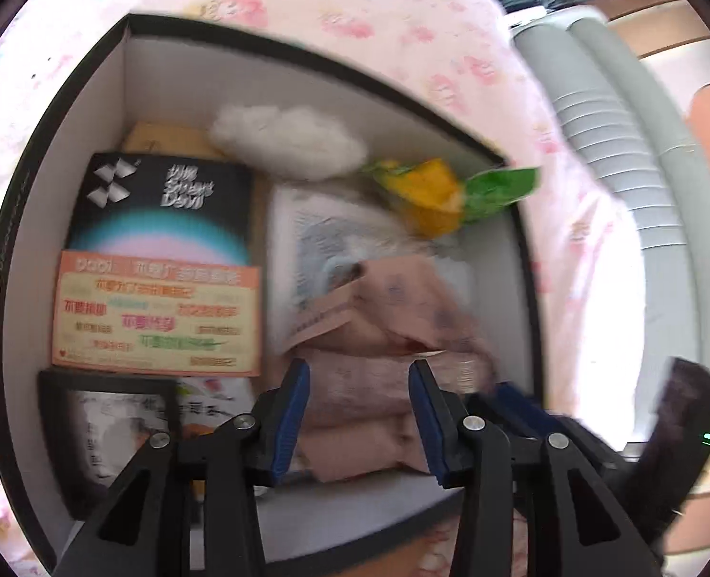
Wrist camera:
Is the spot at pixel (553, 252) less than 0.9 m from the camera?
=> yes
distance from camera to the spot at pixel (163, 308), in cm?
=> 11.4
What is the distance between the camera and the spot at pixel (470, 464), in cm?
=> 6.2
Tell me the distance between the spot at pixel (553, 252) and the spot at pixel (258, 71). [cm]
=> 42.9
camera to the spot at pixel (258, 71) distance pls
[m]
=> 0.131
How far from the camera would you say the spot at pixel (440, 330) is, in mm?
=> 181
